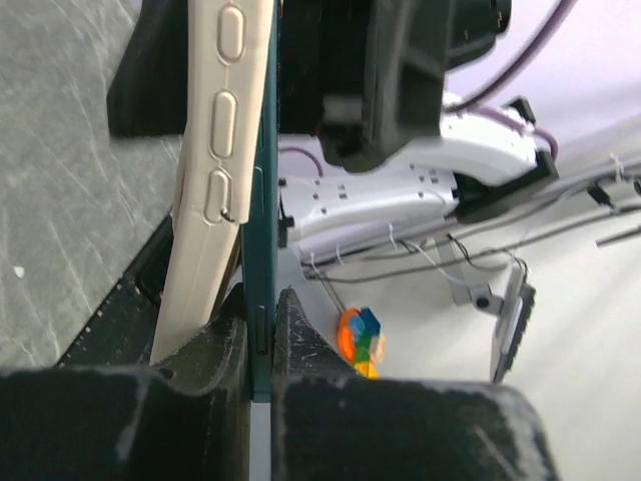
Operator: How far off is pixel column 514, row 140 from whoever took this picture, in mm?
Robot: 415
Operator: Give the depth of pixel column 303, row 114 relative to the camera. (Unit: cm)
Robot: 16.9
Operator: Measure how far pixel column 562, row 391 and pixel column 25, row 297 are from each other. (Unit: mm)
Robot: 1454
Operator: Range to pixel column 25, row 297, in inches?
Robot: 13.0
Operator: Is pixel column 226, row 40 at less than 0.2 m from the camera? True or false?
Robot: true
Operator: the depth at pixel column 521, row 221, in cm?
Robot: 77.2
